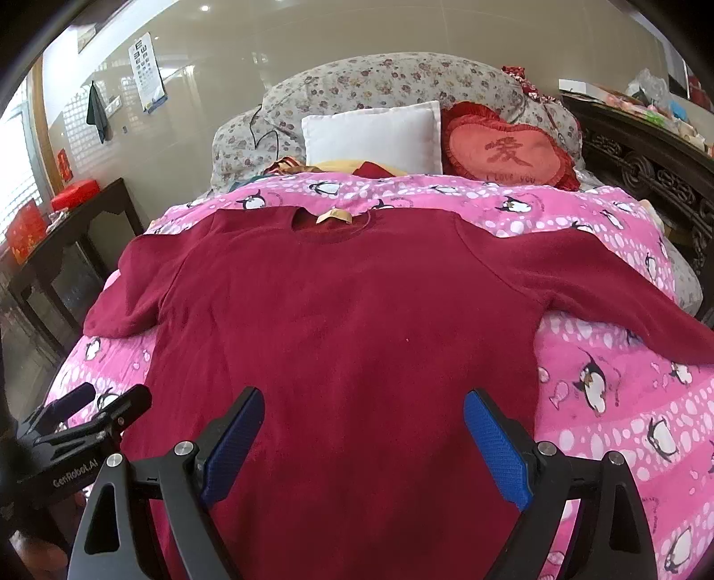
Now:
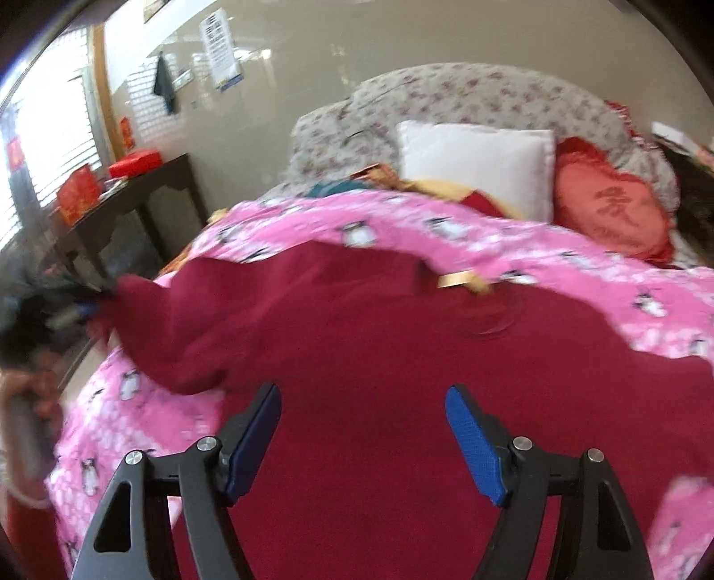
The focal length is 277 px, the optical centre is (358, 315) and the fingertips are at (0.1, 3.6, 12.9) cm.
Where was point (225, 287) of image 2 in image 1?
[157, 250]
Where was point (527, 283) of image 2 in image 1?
[388, 209]
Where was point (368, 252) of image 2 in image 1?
[259, 209]
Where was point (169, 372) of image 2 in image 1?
[121, 325]
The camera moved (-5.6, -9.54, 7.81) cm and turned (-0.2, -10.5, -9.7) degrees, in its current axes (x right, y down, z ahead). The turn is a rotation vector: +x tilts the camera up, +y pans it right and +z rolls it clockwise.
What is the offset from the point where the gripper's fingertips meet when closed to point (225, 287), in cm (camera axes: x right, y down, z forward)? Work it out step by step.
Same point in image 1: (157, 250)
Lens distortion: too large to triangulate
Estimated depth ≈ 23.9 cm
Right of the camera ≈ -12.6 cm
Down from the camera ≈ -2.7 cm
Offset = (right, down, depth) − fingertips = (-12.6, -2.7, 23.9) − (0.1, 3.6, 12.9) = (-12.7, -6.3, 11.0) cm
Between the fingers? no
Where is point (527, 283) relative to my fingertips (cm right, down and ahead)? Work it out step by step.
Same point in image 1: (388, 209)
Lens distortion: large, but it has little effect on this depth
With the camera's turn undone = (388, 209) rotated by (0.2, 10.5, 9.7) degrees = (460, 214)
Disparity in y = 214 − 283 = -69 px
Pixels from centre = 214 − 315 = -101 px
Depth = (focal length × move down − pixels from centre × move ahead) / disparity = (277 × (-9.54) − (-101) × 7.81) / (-69) = (-2642.58 − (-788.81)) / (-69) = -1853.77 / (-69) = 26.9 cm
Right of the camera ≈ 19.2 cm
Down from the camera ≈ -3.7 cm
Offset = (right, down, depth) − fingertips = (19.2, -3.7, 26.9) − (0.1, 3.6, 12.9) = (19.1, -7.3, 14.0) cm
Between the fingers? no
